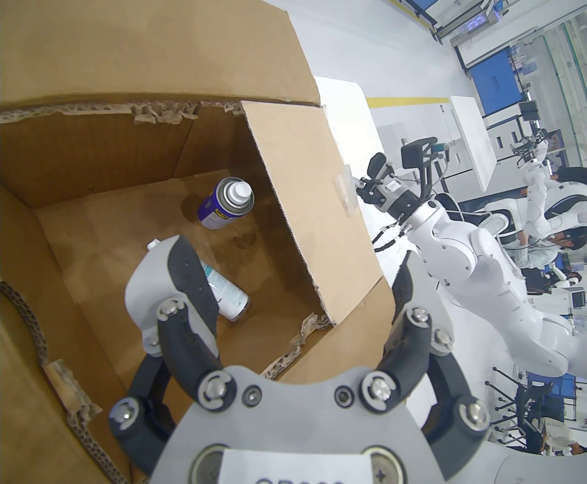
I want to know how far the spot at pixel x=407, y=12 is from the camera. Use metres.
about 2.962 meters
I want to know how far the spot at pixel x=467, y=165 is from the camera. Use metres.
about 2.354 meters
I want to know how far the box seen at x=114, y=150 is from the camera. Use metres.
about 0.179 meters
